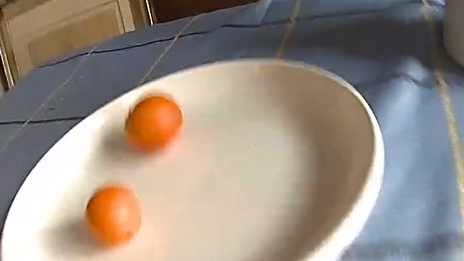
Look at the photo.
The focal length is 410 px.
### What is the true 3D distance from the orange located at (111,211) to the fruit located at (156,121)?
90 millimeters.

### Which sits in front relative to the camera, the fruit located at (156,121) or the orange located at (111,211)?
The orange.

### Would the fruit located at (156,121) make it through a 100 millimeters-wide passage? Reply YES or NO.
YES.

### Give your best guess for how wide the orange located at (111,211) is.
35 millimeters.

### depth of the white plate located at (267,183)
263 millimeters.

